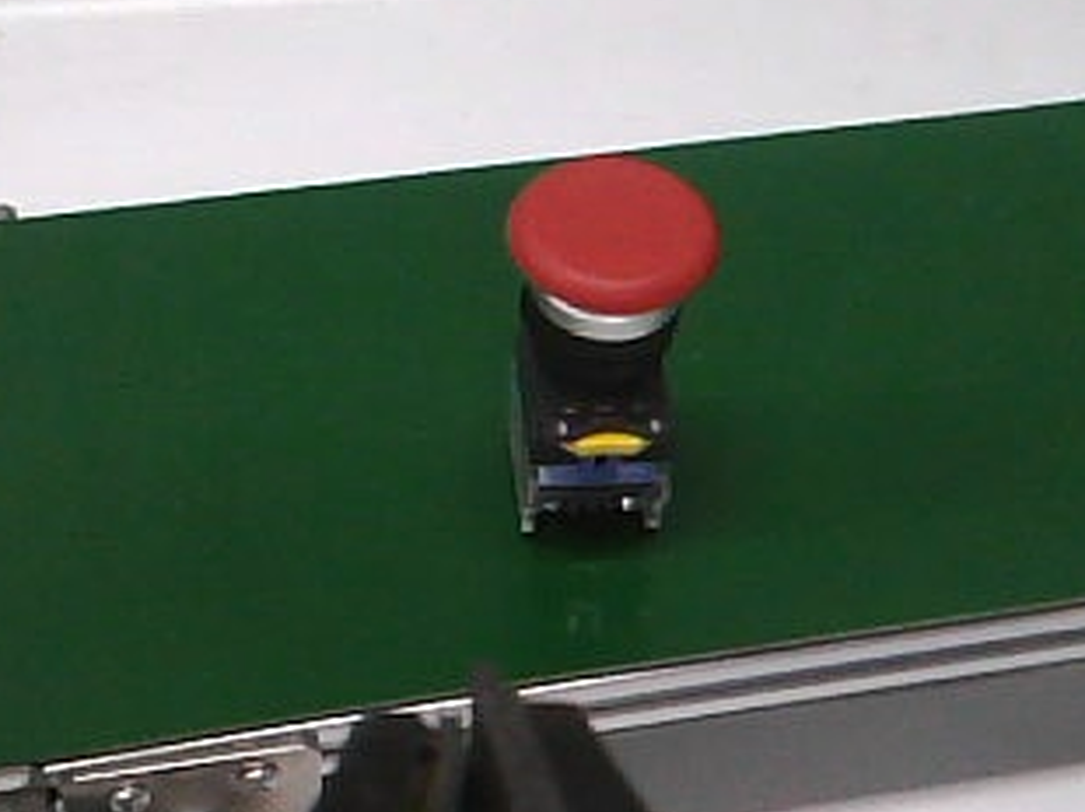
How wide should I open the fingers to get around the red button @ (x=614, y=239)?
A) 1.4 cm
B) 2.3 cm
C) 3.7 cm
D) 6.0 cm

C) 3.7 cm

